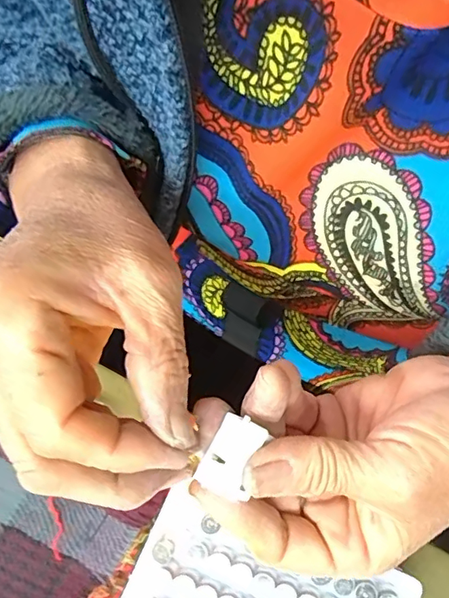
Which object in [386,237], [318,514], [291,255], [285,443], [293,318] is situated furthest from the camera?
[293,318]

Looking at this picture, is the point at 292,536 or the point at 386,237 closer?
the point at 292,536

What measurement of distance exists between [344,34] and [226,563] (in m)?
0.22

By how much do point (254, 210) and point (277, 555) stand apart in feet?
0.52

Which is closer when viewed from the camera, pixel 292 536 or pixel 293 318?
pixel 292 536

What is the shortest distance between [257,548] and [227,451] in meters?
0.04

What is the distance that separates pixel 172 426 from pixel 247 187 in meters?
0.13

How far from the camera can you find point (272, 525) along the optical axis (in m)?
0.18

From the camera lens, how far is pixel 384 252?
0.821ft

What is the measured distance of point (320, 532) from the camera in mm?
187

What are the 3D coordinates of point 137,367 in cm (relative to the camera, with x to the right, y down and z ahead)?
(-2.8, 2.3, 16.8)

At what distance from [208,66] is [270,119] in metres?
0.03

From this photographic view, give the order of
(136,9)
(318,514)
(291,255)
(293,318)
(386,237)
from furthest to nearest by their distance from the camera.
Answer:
1. (293,318)
2. (291,255)
3. (386,237)
4. (136,9)
5. (318,514)

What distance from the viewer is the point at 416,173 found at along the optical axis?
22.1 cm

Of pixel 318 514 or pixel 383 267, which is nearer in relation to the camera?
pixel 318 514

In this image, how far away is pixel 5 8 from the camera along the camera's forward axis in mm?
279

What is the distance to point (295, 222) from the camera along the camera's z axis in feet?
0.86

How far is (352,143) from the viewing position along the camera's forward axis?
22.2cm

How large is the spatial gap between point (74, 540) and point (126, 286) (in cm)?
15.8

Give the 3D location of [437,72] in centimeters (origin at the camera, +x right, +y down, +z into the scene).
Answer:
(7.8, -8.1, 19.3)

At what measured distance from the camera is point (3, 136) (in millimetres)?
228

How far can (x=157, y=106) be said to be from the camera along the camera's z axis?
0.23 meters

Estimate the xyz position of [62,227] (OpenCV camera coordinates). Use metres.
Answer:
(-0.051, -0.022, 0.176)
